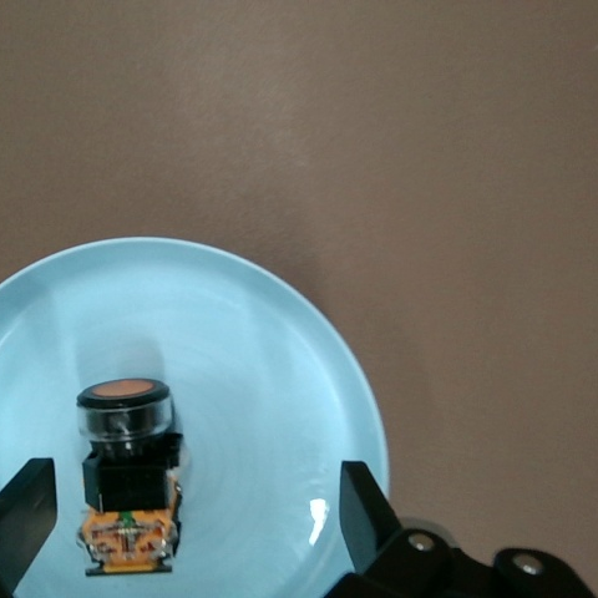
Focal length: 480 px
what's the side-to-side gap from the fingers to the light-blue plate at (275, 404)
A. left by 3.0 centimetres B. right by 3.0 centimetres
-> B. right by 3.0 centimetres
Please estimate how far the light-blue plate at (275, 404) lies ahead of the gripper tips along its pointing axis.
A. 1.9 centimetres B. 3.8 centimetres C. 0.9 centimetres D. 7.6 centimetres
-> B. 3.8 centimetres
